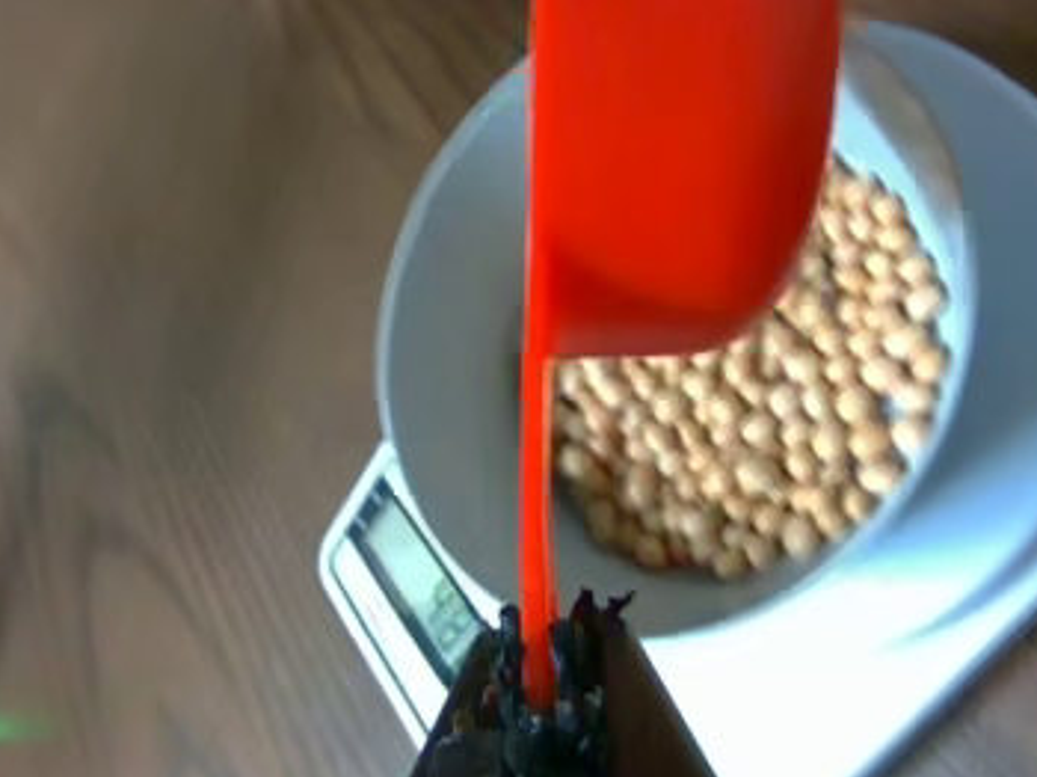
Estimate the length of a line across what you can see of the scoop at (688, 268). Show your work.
True size: about 2.6 cm
Opposite edges: (526, 263), (787, 272)
Size in pixels = sqrt((787 - 526)^2 + (272 - 263)^2) = 261 px
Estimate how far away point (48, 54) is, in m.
0.552
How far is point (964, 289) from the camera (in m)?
0.141
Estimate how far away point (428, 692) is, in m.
0.270
